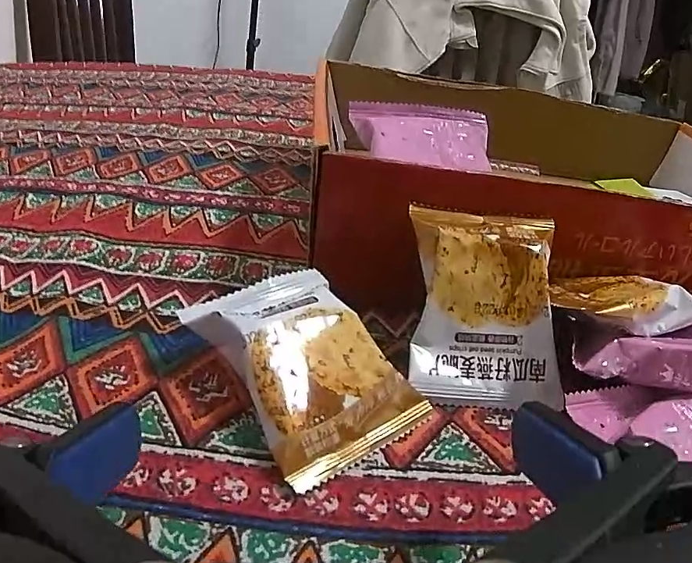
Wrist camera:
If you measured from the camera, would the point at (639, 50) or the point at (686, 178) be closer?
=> point at (686, 178)
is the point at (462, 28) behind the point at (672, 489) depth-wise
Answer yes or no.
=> yes
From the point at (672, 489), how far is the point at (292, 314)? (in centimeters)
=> 14.2
